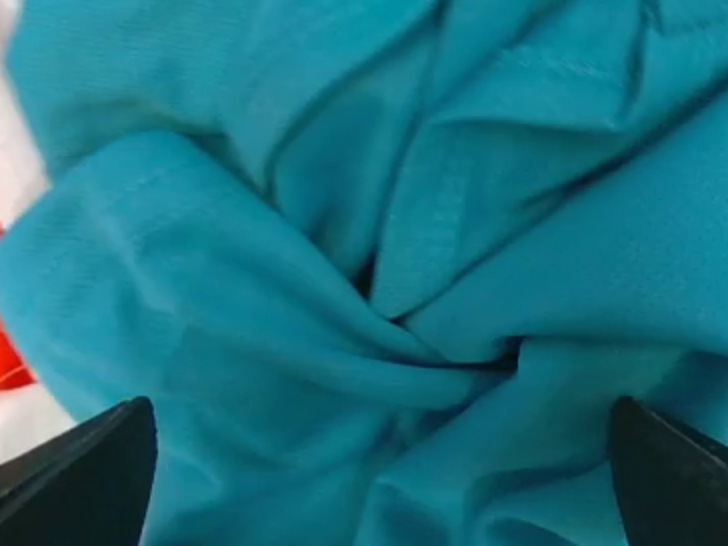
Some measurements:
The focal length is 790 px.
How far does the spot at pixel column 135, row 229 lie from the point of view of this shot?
about 13.9 cm
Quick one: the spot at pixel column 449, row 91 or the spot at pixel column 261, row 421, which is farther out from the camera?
the spot at pixel column 261, row 421
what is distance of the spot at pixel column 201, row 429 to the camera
about 14.6 cm
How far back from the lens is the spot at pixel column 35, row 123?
about 14.9 cm
